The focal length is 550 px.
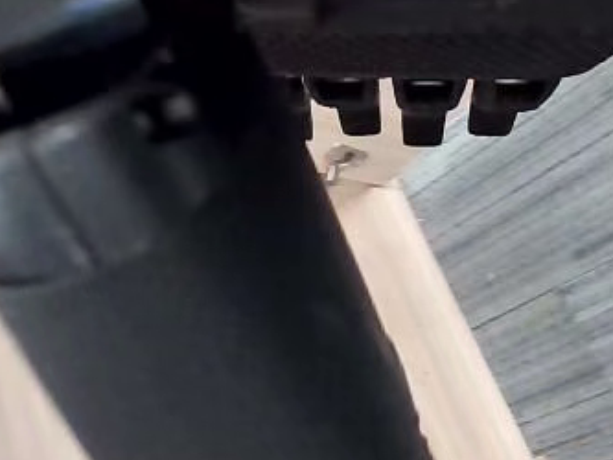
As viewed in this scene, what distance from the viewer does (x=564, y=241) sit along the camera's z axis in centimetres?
57.5

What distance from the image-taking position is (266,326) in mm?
53

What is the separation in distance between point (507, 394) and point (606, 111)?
0.335 metres

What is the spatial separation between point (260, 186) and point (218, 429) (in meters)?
0.024

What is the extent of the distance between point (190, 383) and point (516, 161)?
61.9cm

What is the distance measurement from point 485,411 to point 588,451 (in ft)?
0.372

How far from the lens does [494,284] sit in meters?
0.626

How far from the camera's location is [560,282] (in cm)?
57.7

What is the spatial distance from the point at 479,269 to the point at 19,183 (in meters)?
0.638

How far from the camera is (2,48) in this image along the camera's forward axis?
49mm

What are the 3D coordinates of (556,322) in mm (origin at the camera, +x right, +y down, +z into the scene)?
(276, 103, 580)

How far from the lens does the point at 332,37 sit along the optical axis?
6.1 cm

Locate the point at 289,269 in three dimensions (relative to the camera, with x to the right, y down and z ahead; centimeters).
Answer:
(-0.1, 0.4, 5.4)

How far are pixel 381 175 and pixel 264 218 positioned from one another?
60.3cm

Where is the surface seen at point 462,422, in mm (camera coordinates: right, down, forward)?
(174, 212, 599)

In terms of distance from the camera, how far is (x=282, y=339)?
0.176 feet

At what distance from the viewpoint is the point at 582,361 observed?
1.845 ft

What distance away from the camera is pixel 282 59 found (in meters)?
0.068
